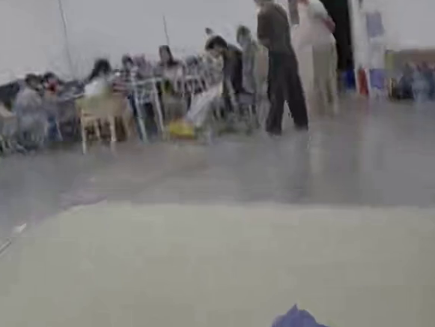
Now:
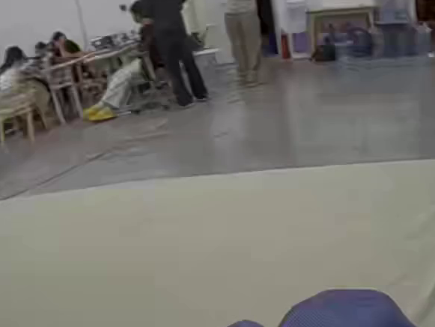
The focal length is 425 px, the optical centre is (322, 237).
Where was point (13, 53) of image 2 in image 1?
[101, 65]
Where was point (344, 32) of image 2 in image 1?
[421, 73]
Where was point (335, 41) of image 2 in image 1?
[411, 81]
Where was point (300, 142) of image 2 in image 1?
[371, 177]
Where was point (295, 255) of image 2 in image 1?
[377, 282]
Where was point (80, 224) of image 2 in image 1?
[183, 236]
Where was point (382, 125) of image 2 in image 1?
out of view
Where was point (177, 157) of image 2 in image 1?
[255, 181]
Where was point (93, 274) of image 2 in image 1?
[199, 280]
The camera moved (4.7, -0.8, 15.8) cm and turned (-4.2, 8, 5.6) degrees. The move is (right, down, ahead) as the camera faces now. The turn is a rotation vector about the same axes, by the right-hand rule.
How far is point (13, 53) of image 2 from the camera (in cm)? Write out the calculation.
Match in image 1: (101, 65)
Lens distortion: too large to triangulate
Estimated depth ~ 402.9 cm
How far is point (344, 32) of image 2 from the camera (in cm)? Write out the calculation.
Match in image 1: (421, 73)
Lens distortion: too large to triangulate
Estimated depth ~ 563.5 cm
